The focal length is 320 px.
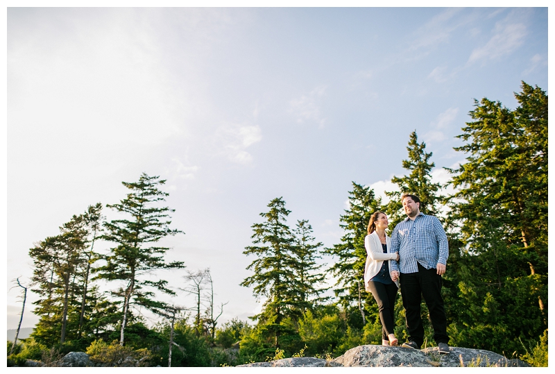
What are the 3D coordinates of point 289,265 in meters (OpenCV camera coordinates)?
(0.84, 5.44, 22.42)

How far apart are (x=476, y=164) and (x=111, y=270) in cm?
2287

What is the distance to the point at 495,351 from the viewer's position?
9977 mm

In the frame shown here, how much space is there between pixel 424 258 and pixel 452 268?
37.0 ft

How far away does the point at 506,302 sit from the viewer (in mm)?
10922

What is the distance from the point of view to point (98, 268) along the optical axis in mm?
21281

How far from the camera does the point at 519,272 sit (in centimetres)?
1326

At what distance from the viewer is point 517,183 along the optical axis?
15047mm

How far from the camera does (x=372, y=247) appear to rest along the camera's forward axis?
4.76m

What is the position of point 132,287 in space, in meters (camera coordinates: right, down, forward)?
(-9.64, 6.67, 21.42)

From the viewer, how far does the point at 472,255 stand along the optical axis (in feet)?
43.4

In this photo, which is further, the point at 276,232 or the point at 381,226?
the point at 276,232

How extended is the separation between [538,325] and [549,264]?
5310 millimetres

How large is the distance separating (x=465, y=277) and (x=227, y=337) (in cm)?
2229

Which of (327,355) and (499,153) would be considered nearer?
(327,355)

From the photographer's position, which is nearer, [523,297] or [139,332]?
[523,297]

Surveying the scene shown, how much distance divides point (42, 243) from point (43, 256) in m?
1.05

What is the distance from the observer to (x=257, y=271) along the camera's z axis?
2223cm

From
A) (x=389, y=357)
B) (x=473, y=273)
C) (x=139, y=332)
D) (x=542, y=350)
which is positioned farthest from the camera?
(x=139, y=332)

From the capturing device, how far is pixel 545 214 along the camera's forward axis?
14.0m

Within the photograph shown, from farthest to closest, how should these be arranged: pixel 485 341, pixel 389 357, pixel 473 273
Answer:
pixel 473 273
pixel 485 341
pixel 389 357

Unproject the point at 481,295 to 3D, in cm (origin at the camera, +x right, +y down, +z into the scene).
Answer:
(722, 383, 1142)

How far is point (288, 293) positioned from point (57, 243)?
736 inches
